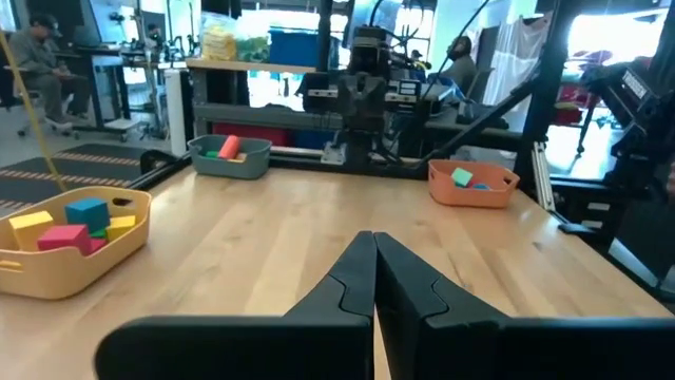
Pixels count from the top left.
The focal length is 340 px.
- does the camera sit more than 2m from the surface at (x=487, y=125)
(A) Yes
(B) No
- B
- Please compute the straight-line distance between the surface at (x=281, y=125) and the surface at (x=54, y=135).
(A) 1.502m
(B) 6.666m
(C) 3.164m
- C
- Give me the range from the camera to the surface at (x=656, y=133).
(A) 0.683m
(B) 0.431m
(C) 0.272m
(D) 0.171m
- A
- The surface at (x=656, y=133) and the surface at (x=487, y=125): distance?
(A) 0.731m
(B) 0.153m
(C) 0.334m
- C
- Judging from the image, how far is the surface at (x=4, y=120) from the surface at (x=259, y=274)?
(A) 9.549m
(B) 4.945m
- B
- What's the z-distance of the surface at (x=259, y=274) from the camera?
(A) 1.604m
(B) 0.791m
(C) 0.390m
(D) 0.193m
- C
